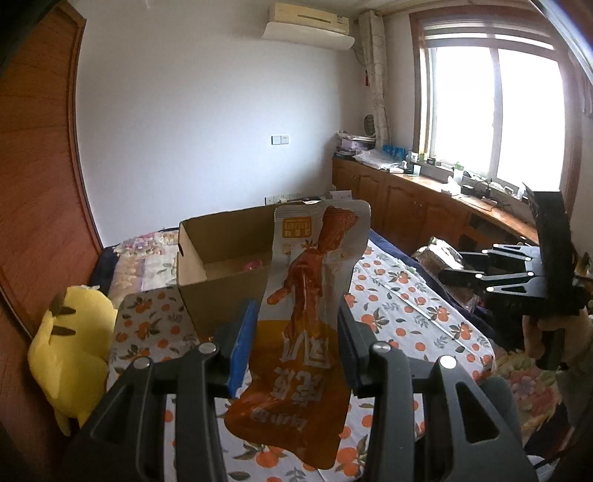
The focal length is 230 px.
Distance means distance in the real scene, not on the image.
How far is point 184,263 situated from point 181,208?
5.934 feet

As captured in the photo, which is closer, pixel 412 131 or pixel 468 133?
pixel 468 133

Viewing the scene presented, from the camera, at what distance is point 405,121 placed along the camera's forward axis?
1696mm

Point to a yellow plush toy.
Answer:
(70, 345)

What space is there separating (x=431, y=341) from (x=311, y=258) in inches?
14.14

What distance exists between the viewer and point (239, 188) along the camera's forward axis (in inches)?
81.14

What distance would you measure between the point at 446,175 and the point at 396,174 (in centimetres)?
43.7

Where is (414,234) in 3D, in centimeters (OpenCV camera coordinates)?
(89.9, -8.8, 153.5)

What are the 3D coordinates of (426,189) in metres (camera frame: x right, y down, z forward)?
(0.898, -0.386, 1.333)

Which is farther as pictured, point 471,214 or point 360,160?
point 360,160

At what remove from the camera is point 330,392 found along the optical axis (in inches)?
3.39

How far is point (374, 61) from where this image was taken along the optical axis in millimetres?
1523

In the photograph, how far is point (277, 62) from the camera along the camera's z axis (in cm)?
157.9

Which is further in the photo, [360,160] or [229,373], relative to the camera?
[360,160]

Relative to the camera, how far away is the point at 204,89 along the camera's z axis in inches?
58.43

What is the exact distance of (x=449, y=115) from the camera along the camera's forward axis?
1.386m

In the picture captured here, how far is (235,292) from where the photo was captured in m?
0.328

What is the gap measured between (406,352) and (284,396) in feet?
1.056
